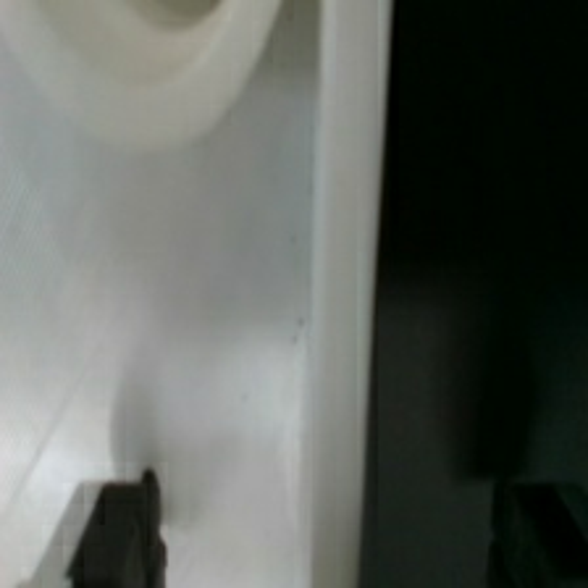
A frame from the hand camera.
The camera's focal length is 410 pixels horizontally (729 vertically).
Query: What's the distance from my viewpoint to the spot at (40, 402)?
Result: 0.108 metres.
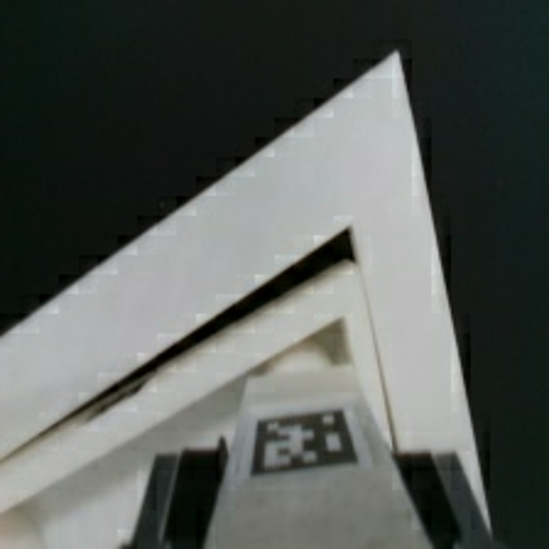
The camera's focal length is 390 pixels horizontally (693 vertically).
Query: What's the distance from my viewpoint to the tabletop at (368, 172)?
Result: 0.105 metres.
